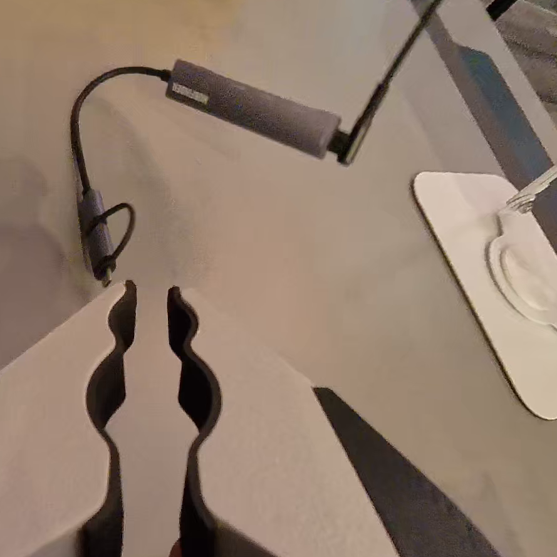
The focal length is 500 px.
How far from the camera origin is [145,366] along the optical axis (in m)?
0.248

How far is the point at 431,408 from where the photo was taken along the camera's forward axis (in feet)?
1.202

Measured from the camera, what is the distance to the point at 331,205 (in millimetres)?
410

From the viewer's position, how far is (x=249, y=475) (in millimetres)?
75

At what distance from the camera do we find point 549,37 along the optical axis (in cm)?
373.1

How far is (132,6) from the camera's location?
0.382 meters

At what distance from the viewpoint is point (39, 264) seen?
0.781 ft

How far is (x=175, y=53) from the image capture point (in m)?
0.386

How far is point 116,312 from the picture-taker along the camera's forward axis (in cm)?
11.4
